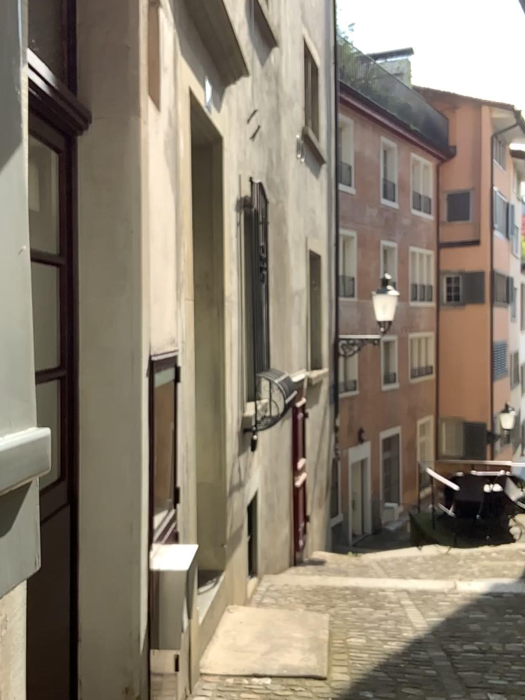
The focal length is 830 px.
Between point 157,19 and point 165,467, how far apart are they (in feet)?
5.93

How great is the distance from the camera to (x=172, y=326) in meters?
3.31

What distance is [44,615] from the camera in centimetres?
273

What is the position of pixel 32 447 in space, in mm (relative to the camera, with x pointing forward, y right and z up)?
(1302, -360, -153)

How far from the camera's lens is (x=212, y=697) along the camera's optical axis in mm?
3840

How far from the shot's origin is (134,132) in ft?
9.62

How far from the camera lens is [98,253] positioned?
282 cm

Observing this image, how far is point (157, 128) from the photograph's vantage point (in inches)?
126

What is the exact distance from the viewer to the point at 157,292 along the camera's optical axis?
313 centimetres

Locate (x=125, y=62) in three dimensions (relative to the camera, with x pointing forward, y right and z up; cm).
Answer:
(286, -47, 98)

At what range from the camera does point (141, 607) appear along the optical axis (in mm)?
2954

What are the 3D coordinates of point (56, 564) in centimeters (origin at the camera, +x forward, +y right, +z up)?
(279, -69, -72)

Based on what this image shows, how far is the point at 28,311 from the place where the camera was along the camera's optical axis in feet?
4.44
